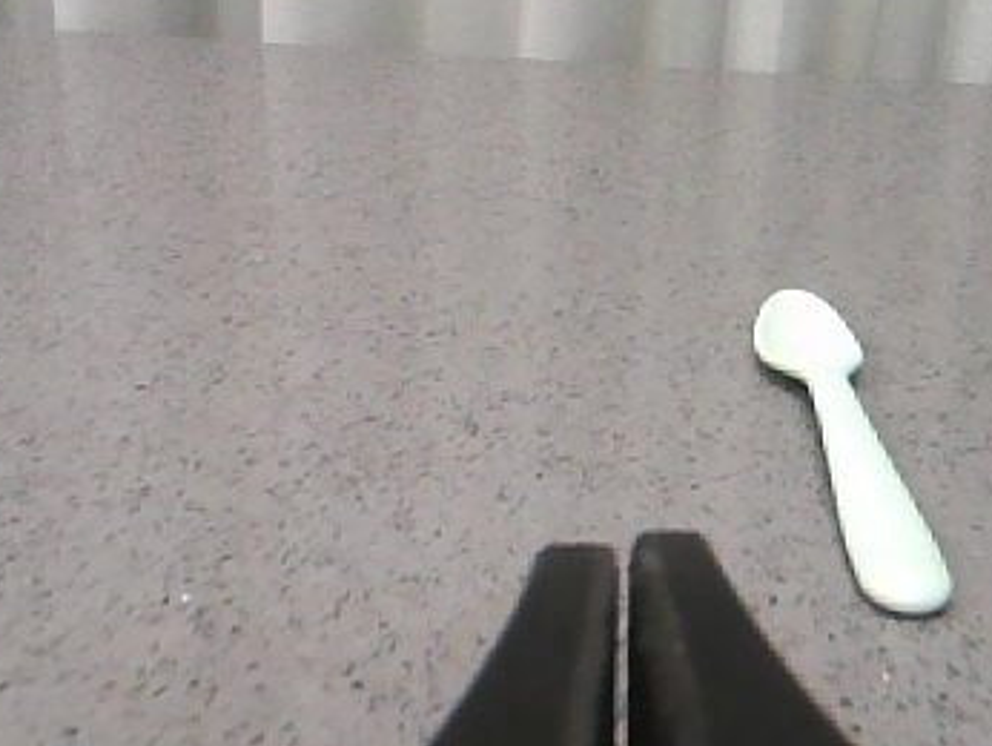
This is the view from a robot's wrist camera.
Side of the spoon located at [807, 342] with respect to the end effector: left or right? right
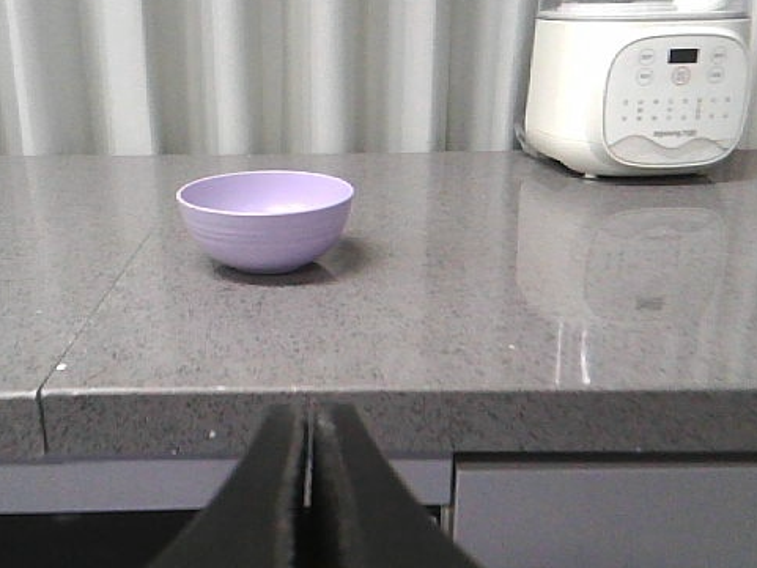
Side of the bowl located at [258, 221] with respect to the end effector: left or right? left
